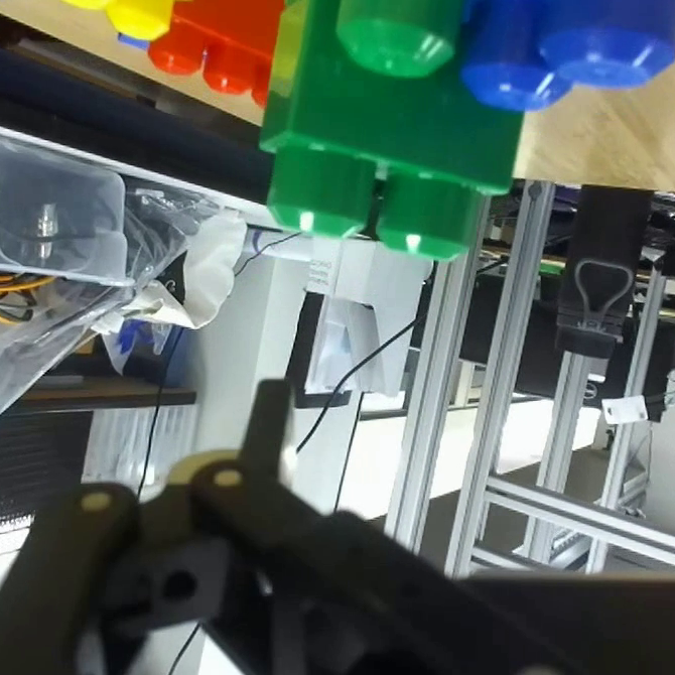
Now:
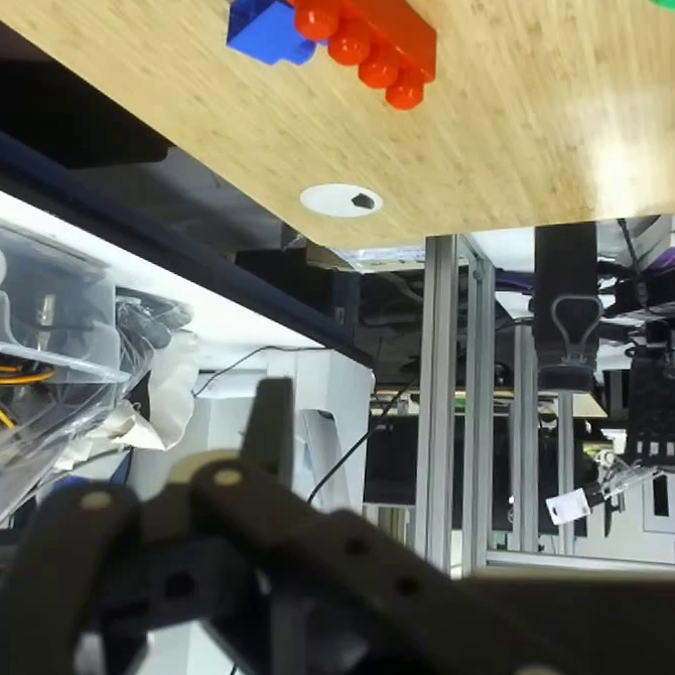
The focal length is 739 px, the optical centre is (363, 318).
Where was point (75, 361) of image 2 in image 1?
[69, 272]
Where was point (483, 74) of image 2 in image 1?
hidden
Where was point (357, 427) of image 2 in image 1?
[401, 317]
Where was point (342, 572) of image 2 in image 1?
on the gripper
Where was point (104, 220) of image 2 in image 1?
[99, 132]
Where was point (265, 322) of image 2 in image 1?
hidden
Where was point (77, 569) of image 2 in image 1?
on the gripper
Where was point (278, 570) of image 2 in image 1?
on the gripper
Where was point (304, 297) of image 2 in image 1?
hidden
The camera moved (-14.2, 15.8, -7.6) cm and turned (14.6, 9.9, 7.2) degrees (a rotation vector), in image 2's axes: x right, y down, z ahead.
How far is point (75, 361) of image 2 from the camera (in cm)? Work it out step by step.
Match in image 1: (69, 272)
Lens distortion: small
Corrected for the turn = (69, 272) rotated by (-14.6, -9.9, -7.2) degrees = (-93, 518)
Shift in x = -93 - 75 = -168 px
Pixels from centre = -93 - 363 = -456 px
Depth = (focal length * move right - pixels from centre * move ahead) / shift = (739 * (-14.2) - (-456) * (-7.6)) / (-168) = (-10493.8 - 3465.6) / (-168) = -13959.4 / (-168) = 83.1 cm
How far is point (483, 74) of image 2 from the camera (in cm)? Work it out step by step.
Match in image 1: hidden, so can't triangulate
Depth by eye ~ 59.1 cm
